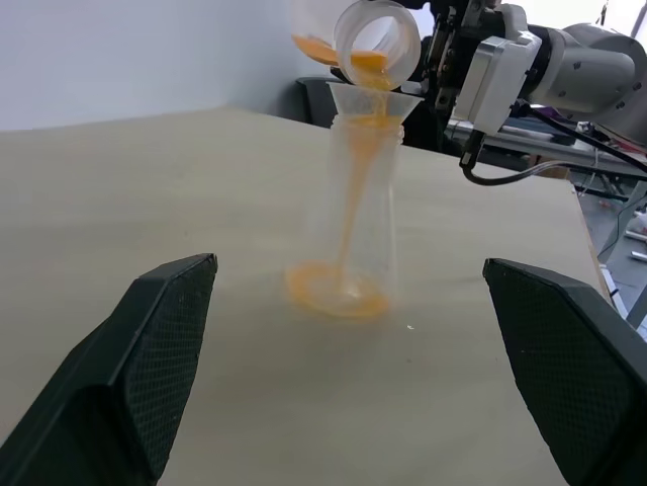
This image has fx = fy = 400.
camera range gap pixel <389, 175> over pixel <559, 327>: 0.19 m
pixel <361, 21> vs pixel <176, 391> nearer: pixel <176, 391>
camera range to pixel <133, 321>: 0.06 m
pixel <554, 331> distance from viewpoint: 0.07 m
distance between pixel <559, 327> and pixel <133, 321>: 0.07 m
